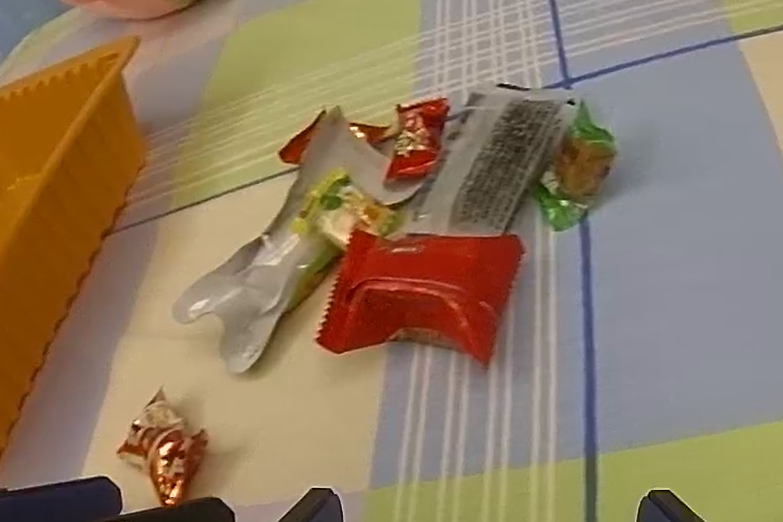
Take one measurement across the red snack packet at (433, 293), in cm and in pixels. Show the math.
Actual size ≈ 6.0 cm
Edges: (335, 285), (507, 300)
Size in the image = √((507 - 335)² + (300 - 285)²) = 173 px
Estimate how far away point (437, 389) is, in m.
0.253
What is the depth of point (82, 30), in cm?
64.6
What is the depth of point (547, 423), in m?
0.230
